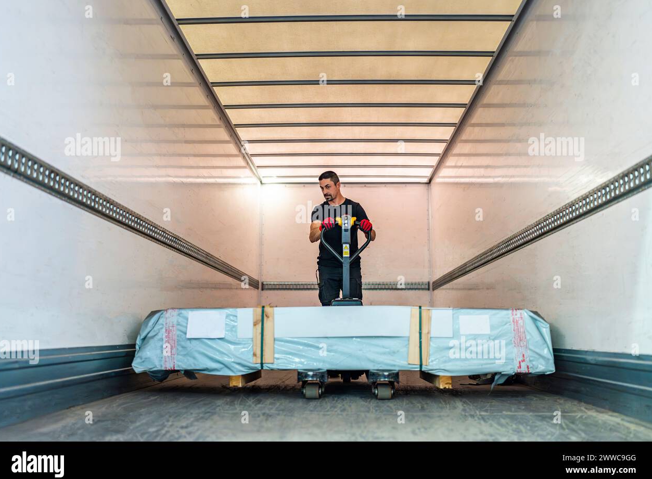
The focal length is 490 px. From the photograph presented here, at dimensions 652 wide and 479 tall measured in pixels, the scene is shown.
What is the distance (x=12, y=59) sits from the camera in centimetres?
241

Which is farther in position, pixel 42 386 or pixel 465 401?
pixel 465 401

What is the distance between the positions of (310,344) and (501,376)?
133 centimetres

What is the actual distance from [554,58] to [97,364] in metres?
3.97

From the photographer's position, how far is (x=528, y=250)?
170 inches

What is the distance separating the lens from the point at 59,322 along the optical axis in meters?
2.76

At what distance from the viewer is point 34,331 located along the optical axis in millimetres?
2520

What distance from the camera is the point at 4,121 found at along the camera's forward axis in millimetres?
2326

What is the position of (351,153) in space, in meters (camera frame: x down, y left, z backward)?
(-1.40, -0.42, -7.97)

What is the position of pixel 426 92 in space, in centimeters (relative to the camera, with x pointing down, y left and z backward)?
(-183, -126, -609)

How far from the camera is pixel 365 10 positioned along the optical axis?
4.54 metres

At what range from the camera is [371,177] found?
9121 millimetres

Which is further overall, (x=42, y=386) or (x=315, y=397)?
(x=315, y=397)

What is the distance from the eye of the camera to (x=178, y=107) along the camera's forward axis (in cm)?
491

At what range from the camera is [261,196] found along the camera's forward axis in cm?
952

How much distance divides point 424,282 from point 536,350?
233 inches

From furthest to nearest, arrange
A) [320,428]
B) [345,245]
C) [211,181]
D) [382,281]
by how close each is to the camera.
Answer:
[382,281], [211,181], [345,245], [320,428]

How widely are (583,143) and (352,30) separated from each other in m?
2.57

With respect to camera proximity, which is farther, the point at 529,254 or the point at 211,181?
the point at 211,181

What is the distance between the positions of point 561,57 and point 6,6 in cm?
356

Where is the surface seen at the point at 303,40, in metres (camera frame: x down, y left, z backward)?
(-2.05, 0.24, -5.02)

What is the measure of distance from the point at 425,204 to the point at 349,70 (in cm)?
433

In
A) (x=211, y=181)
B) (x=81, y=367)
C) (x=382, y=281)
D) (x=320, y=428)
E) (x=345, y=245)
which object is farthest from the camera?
(x=382, y=281)
